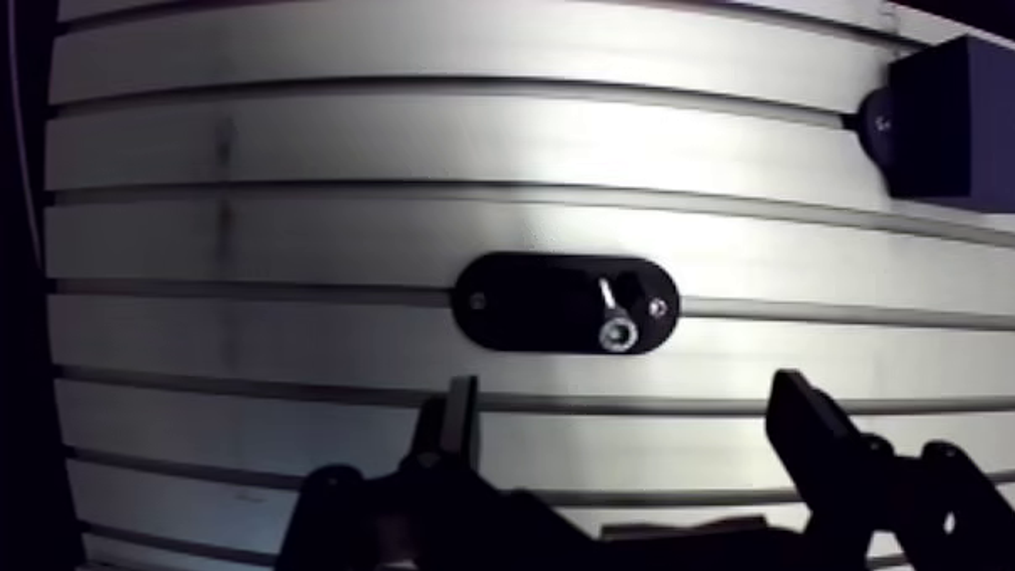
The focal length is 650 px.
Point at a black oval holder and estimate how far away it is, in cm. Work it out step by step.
Pixel: (528, 303)
Edge pixels: (449, 300), (680, 307)
Apparent span = sqrt((680 - 449)**2 + (307 - 300)**2) = 231 px
Actual span ~ 10.6 cm
Distance from the camera = focal length * actual span / apparent span = 650 * 10.6 / 231 = 29.8 cm
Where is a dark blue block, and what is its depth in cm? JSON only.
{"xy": [968, 123], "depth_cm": 22.0}
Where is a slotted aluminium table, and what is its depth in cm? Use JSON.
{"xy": [310, 219], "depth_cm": 29.5}
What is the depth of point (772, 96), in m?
0.28
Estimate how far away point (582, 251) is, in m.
0.30
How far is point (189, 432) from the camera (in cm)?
31.1
